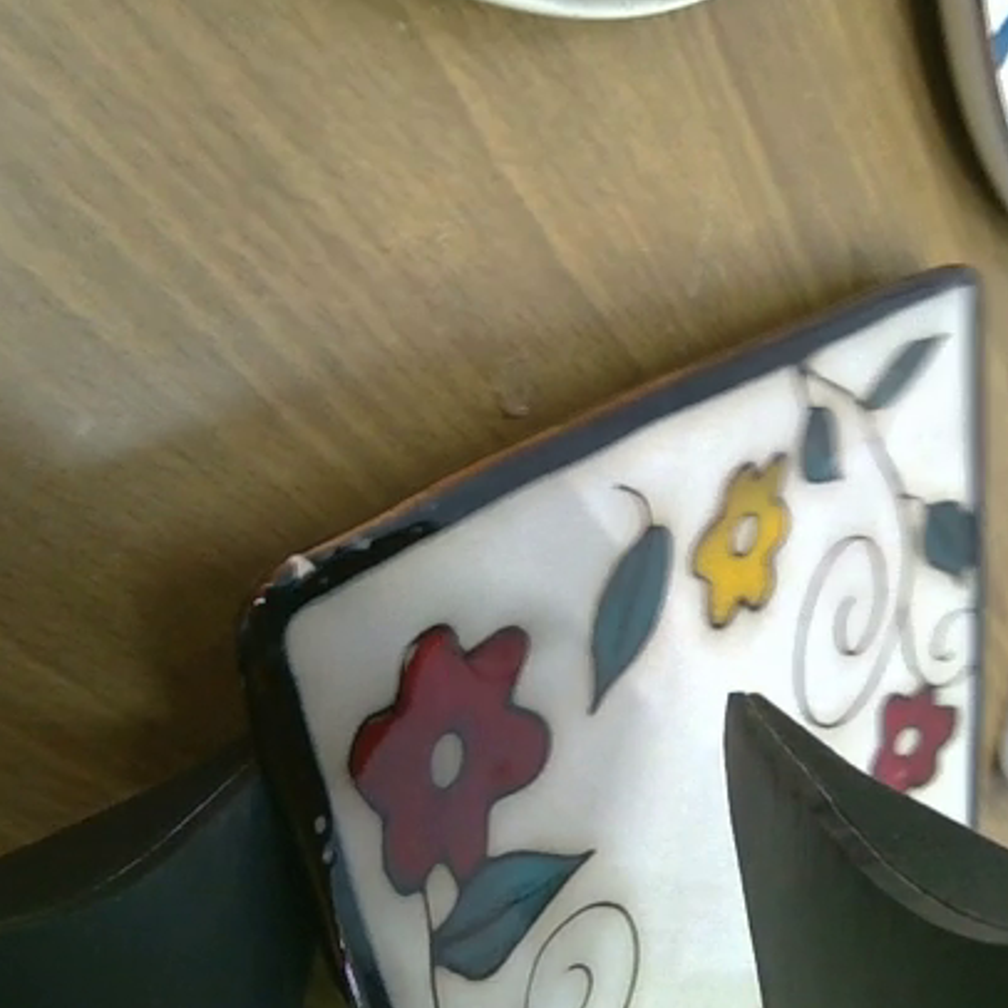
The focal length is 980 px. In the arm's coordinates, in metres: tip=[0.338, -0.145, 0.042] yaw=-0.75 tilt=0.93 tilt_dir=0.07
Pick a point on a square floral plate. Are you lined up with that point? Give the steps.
Square floral plate: pixel (495, 679)
Spot straight below the gripper: (510, 710)
Offset right in the image ≈ -0.003 m
Offset up in the image ≈ 0.006 m
Image right, in the arm's axes = (cos(yaw), sin(yaw)) = (cos(-0.75), sin(-0.75)) = (0.732, -0.682)
Image up, in the arm's axes = (-sin(yaw), cos(yaw)) = (0.682, 0.732)
Move = offset right × image right + offset up × image up = -0.003 × (0.732, -0.682) + 0.006 × (0.682, 0.732) = (0.002, 0.006) m
Target = tip + move = (0.338, -0.145) + (0.002, 0.006) = (0.340, -0.139) m
Length of the move = √(0.002² + 0.006²) = 0.006 m
Lined up (within 0.02 m)? 0.006 < 0.02, so yes
